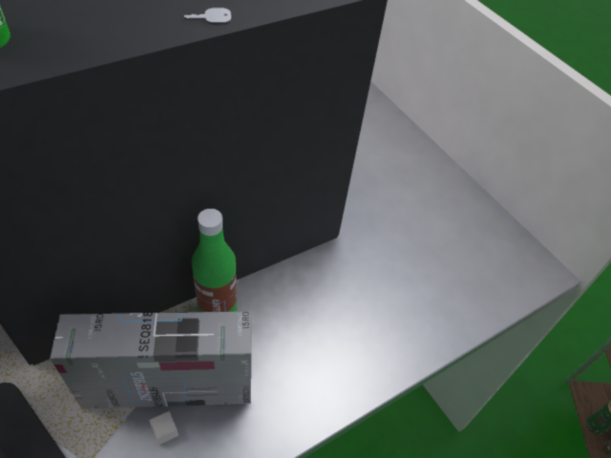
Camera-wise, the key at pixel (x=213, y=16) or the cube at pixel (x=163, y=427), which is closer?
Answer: the key
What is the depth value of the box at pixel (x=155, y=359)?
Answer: 26 inches
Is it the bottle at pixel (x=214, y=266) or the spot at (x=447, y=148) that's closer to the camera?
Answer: the bottle at pixel (x=214, y=266)
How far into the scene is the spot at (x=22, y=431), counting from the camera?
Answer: 29 inches
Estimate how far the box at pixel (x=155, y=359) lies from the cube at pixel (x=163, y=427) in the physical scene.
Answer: 5 inches
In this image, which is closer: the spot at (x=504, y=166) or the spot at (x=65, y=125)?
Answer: the spot at (x=65, y=125)
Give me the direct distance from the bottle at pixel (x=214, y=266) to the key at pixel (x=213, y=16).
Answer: 13 inches
